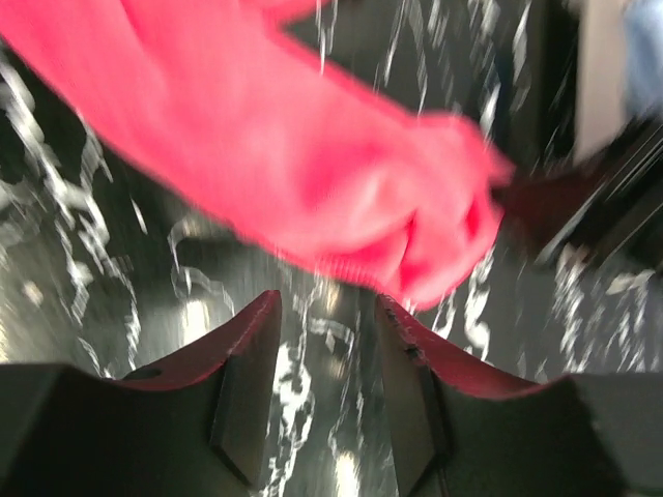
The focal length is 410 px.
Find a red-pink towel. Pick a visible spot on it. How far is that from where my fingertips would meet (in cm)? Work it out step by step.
Where the fingertips would meet: pixel (327, 304), depth ≈ 14.9 cm
Red-pink towel: pixel (367, 192), depth ≈ 23.7 cm
Ahead = object depth - fingertip depth = 23.7 - 14.9 = 8.8 cm
Right of the fingertips ≈ 2.2 cm
Down from the fingertips ≈ -5.5 cm
Distance = √(ahead² + right² + down²) = √(8.8² + 2.2² + (-5.5)²) = 10.6 cm
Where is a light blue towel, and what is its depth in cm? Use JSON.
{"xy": [643, 33], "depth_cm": 31.9}
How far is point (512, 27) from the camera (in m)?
0.315
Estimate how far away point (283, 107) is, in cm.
22.2
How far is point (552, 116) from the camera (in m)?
0.352
